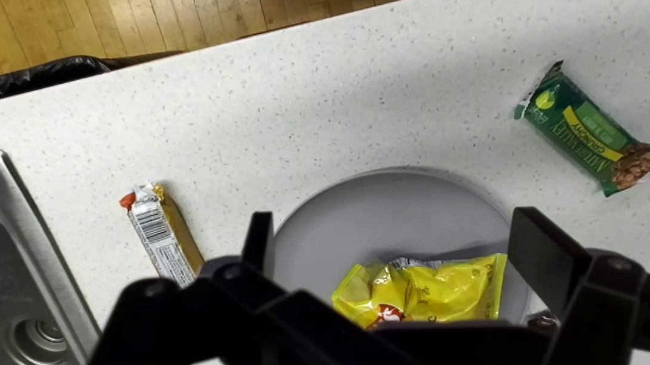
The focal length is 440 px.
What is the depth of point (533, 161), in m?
0.393
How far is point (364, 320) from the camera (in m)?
0.402
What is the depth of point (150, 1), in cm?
119.8
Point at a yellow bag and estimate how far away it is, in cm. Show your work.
Position in the image: (405, 289)
Edges: (331, 297), (501, 284)
Size in the image = sqrt((501 - 331)^2 + (297 - 284)^2) = 170 px
Actual size ≈ 14.9 cm
Distance from the camera = focal length * actual size / size in the image = 440 * 14.9 / 170 = 38.6 cm
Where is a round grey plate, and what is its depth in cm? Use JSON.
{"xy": [392, 213], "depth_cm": 41.7}
